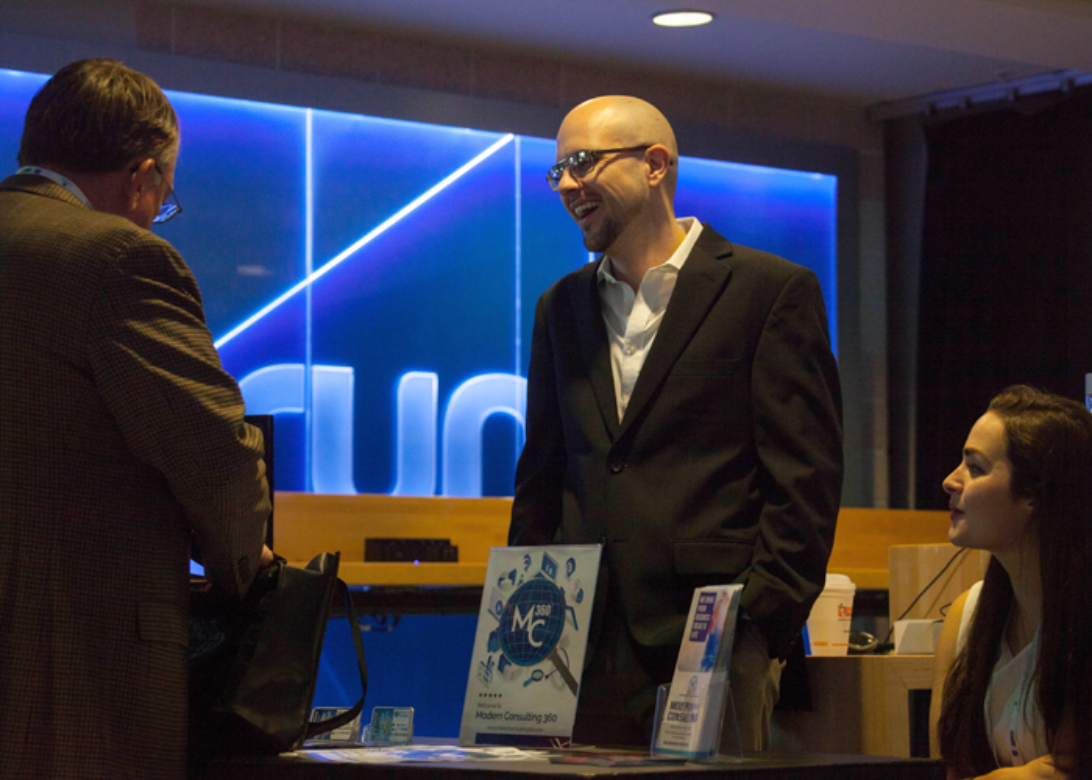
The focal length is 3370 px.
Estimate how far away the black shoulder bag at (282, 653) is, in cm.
427.0
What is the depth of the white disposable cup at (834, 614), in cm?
530.4
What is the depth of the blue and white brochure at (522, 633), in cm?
427.0
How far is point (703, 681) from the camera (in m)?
4.113
